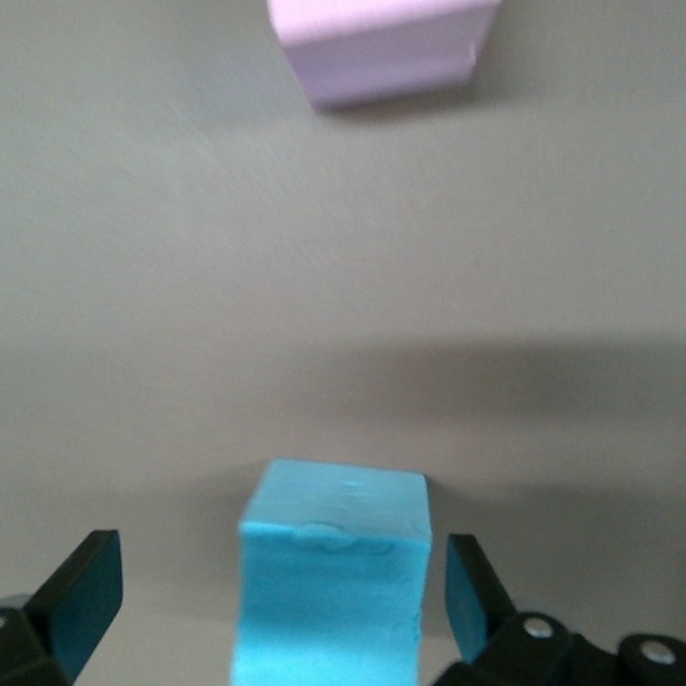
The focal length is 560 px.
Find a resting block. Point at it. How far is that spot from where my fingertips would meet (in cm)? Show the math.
Where the fingertips would meet: pixel (288, 546), depth ≈ 16.4 cm
Resting block: pixel (336, 536), depth ≈ 17.1 cm
Forward = object depth - fingertip depth = 17.1 - 16.4 = 0.7 cm
Right of the fingertips ≈ 1.4 cm
Down from the fingertips ≈ 0.0 cm
Distance = sqrt(forward^2 + right^2 + down^2) = sqrt(0.7^2 + 1.4^2 + 0.0^2) = 1.6 cm
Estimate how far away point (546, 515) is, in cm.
22.2
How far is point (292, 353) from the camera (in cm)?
22.8
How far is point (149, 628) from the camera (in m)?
0.25
